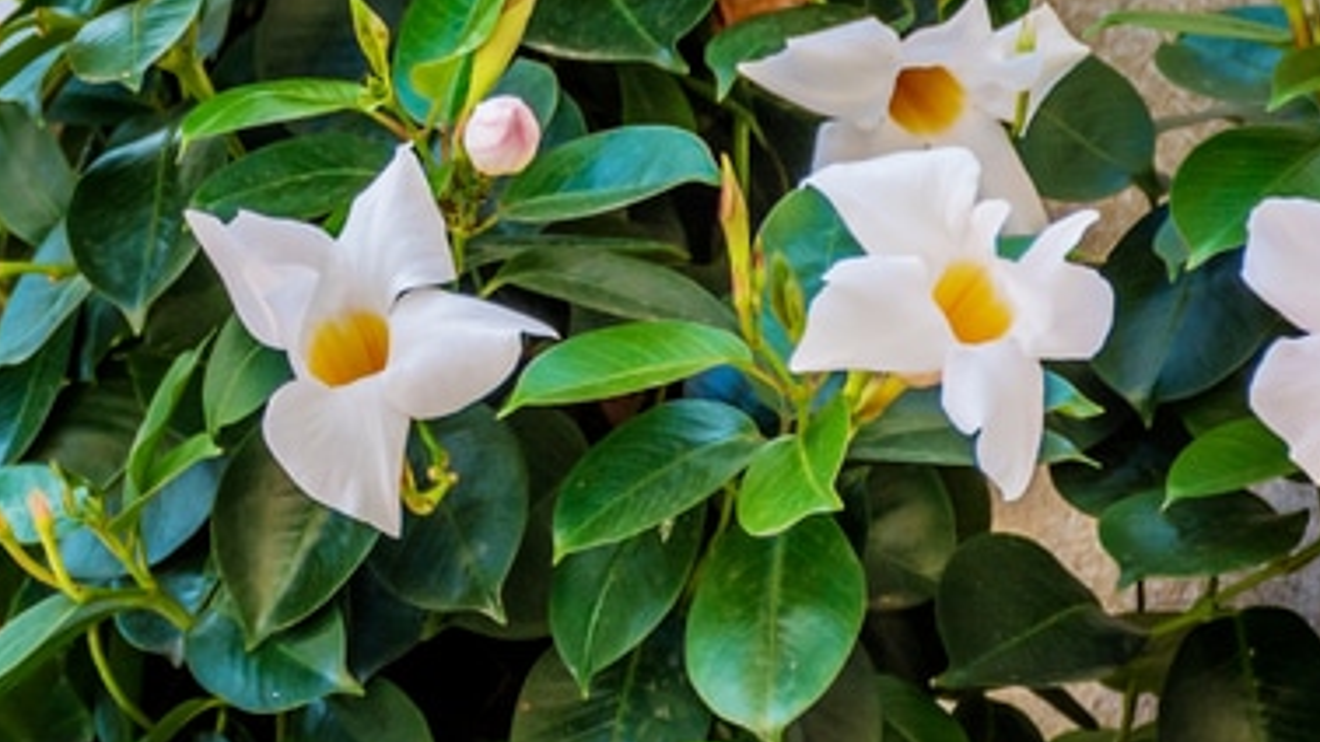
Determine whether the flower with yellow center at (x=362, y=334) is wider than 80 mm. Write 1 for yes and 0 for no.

0

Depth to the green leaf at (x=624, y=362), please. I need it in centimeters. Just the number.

83.7

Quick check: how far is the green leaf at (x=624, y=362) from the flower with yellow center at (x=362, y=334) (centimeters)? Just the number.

4.7

